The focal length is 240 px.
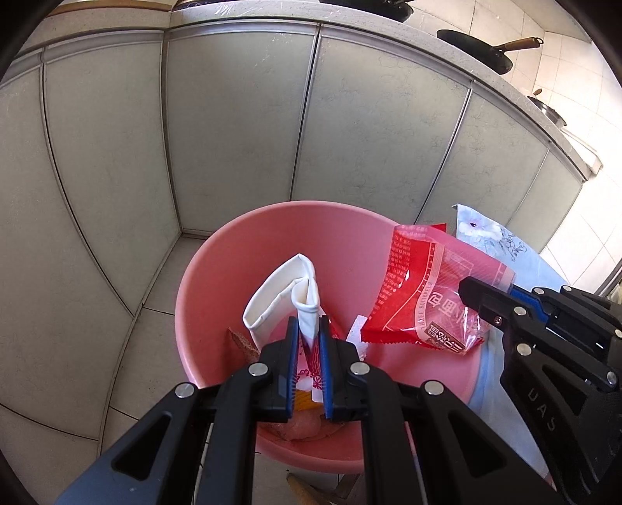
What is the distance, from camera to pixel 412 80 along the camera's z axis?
401 mm

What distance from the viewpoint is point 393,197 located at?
64.2cm

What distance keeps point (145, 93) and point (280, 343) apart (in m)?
0.630

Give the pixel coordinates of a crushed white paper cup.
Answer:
(286,297)

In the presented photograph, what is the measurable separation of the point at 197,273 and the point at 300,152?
1.668ft

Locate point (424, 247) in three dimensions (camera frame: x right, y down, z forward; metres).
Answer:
(0.074, -0.010, 0.141)

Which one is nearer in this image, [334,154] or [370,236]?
[370,236]

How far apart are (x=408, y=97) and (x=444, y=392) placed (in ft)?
1.976

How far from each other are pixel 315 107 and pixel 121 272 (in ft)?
1.986

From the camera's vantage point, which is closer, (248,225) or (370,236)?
(248,225)

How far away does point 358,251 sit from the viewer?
10.00 inches

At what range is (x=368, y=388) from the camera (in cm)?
6.8

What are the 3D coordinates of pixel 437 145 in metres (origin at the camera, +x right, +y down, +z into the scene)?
(0.337, -0.308, 0.510)

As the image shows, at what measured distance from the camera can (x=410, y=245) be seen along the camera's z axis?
14.8 cm

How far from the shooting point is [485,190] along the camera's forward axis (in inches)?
22.77

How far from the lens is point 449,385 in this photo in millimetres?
136

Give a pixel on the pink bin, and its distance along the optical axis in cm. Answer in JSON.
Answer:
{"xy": [233, 248], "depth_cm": 19.1}

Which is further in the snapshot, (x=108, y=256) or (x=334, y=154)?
(x=334, y=154)

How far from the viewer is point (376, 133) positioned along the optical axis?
20.24 inches
